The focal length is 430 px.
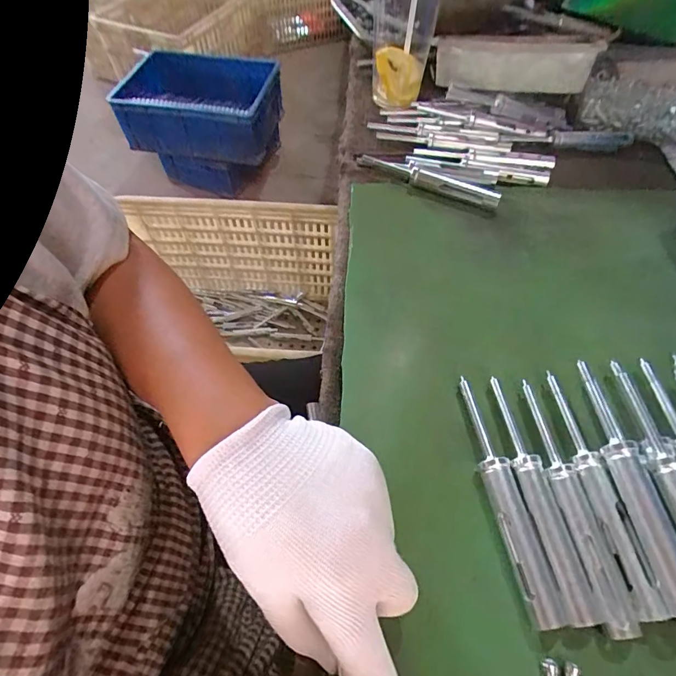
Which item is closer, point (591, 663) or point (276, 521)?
point (276, 521)

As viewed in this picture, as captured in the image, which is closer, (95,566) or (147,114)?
(95,566)

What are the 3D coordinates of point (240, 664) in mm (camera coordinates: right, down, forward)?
(-81, 271, 355)

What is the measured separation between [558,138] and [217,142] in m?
0.970

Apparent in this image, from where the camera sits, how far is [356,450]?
221 mm

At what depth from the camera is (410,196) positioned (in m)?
0.423

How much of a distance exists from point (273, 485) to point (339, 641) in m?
0.069

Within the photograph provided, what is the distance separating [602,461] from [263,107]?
48.61 inches

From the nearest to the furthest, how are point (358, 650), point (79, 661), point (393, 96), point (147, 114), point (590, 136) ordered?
point (358, 650), point (79, 661), point (590, 136), point (393, 96), point (147, 114)

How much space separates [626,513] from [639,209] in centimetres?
31.3

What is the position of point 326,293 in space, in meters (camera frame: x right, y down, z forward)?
(-0.029, -0.111, 1.064)

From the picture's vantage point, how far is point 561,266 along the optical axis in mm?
374

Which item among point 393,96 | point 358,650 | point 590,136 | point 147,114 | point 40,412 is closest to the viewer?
point 358,650

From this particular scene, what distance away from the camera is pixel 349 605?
18.2 cm

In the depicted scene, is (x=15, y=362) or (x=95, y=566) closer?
(x=15, y=362)

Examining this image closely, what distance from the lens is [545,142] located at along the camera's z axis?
462 mm

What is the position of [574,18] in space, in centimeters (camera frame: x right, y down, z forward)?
(28.9, -39.0, 52.3)

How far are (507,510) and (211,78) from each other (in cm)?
136.0

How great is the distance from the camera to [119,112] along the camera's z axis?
110.7 centimetres

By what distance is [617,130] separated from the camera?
0.470m

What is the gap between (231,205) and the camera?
0.844 meters

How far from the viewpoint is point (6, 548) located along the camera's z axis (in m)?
0.180

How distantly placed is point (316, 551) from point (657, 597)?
18.5 centimetres
